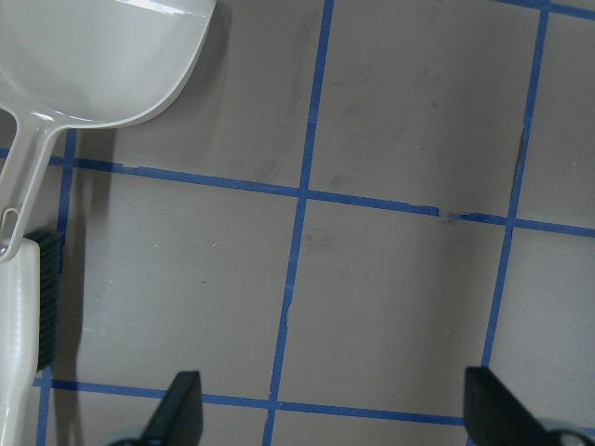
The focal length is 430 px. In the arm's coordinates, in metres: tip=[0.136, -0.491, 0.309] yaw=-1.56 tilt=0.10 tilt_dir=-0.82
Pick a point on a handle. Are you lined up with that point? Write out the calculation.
Handle: at (32, 148)
Where the gripper would land: (290, 269)
Offset right in the image ≈ -0.228 m
Offset up in the image ≈ 0.123 m
Image right, in the arm's axes = (cos(yaw), sin(yaw)) = (cos(-1.56), sin(-1.56)) = (0.011, -1.000)
Image up, in the arm's axes = (-sin(yaw), cos(yaw)) = (1.000, 0.011)
Move = offset right * image right + offset up * image up = -0.228 * (0.011, -1.000) + 0.123 * (1.000, 0.011) = (0.120, 0.229) m
Target = tip + move = (0.136, -0.491) + (0.120, 0.229) = (0.256, -0.262) m
Distance to move = sqrt(0.120^2 + 0.229^2) = 0.259 m
Lined up (within 0.02 m)? 0.259 >= 0.02, so no
